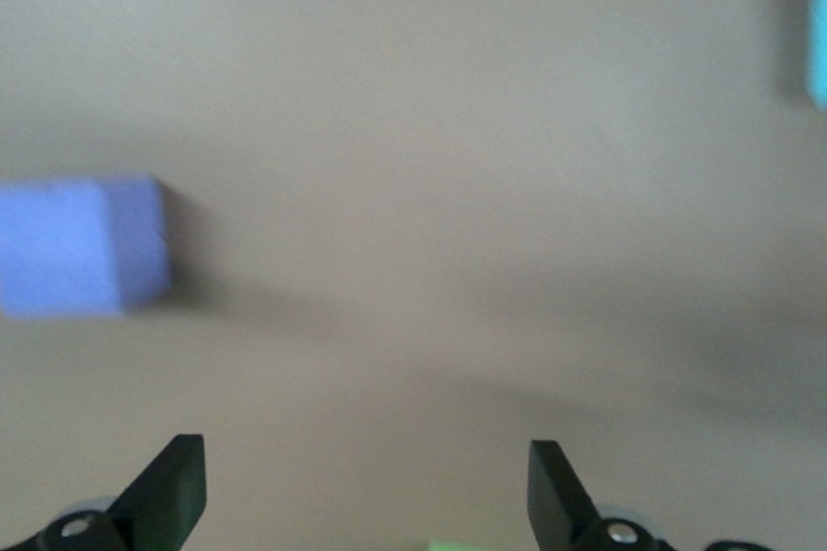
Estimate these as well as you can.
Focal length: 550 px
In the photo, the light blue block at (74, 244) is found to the left of the gripper.
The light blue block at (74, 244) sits ten inches from the camera.
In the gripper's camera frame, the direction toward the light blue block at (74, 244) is up.
